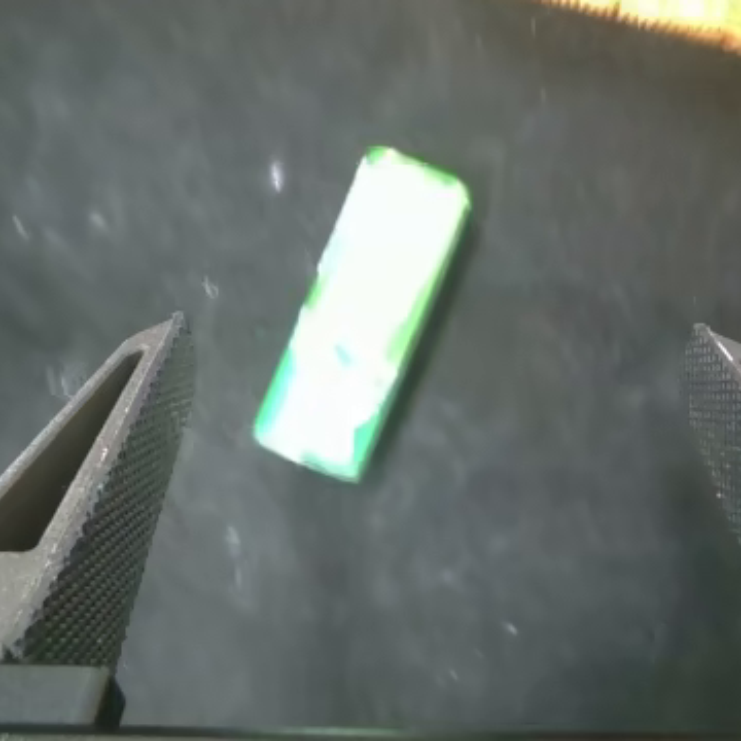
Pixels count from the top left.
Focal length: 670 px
The depth of the pack at <359, 311> is 173 mm.
The true width of the pack at <359, 311> is 32 mm.
End to end, the pack at <359, 311> spans about 84 mm.
